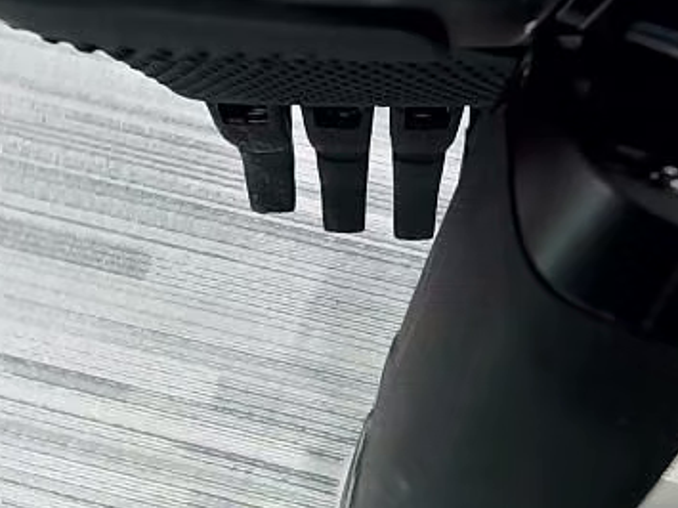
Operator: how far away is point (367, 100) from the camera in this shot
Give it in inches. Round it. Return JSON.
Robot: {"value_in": 3}
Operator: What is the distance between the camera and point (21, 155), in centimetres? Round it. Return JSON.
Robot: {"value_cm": 53}
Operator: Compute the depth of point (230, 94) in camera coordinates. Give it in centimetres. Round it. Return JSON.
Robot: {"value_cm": 8}
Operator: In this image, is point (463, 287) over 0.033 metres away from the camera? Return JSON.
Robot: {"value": true}
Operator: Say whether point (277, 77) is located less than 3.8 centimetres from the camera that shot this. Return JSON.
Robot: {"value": false}
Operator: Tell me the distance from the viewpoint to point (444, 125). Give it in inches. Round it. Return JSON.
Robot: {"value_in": 5}
